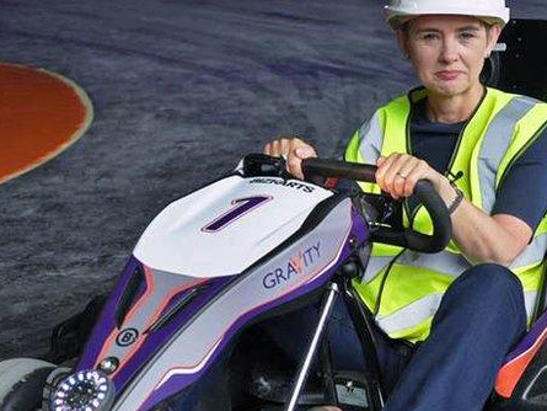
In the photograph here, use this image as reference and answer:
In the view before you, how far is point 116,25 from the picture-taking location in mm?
9758

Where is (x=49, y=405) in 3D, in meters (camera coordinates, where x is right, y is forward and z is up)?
(-0.34, 2.52, -0.31)

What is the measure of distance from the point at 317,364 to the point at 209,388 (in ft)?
0.66

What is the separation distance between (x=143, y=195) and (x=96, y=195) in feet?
0.55

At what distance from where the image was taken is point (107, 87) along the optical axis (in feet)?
26.0

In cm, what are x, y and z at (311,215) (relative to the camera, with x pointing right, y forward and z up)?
(6, 273, -2)

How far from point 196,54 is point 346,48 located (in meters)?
0.79

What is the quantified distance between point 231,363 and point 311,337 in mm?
382

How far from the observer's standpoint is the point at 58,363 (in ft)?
10.8

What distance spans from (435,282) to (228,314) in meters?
0.52

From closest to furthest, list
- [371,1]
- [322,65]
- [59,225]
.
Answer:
1. [59,225]
2. [322,65]
3. [371,1]

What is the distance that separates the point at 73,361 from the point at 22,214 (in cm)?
231

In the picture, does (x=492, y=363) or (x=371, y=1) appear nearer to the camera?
(x=492, y=363)

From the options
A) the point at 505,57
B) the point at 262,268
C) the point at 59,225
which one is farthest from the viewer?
the point at 59,225

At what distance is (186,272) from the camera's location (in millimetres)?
2654

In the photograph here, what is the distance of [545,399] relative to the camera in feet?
9.13

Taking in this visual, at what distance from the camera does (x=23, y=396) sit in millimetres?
2984

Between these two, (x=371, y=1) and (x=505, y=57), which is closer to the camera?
(x=505, y=57)

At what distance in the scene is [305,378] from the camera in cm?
263

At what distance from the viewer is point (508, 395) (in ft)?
9.16

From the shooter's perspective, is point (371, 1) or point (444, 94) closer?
point (444, 94)

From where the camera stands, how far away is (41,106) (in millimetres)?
7450

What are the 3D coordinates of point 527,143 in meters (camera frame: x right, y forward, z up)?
(0.47, 3.06, 0.12)
